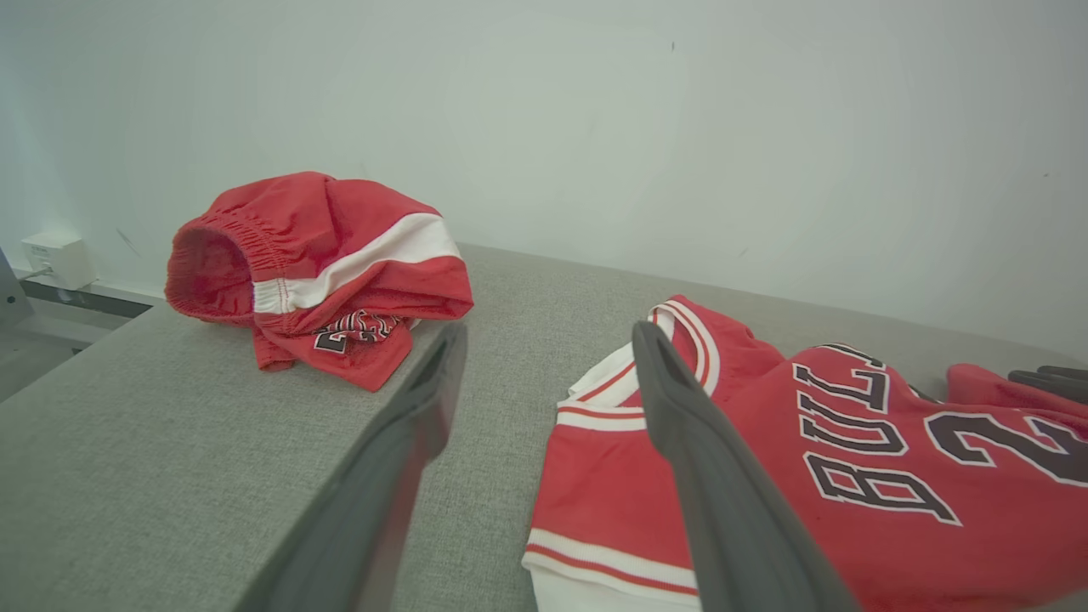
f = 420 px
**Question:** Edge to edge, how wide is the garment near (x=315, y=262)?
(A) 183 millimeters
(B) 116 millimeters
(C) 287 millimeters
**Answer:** B

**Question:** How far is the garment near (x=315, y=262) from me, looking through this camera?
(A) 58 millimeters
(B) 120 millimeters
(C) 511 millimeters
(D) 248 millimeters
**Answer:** D

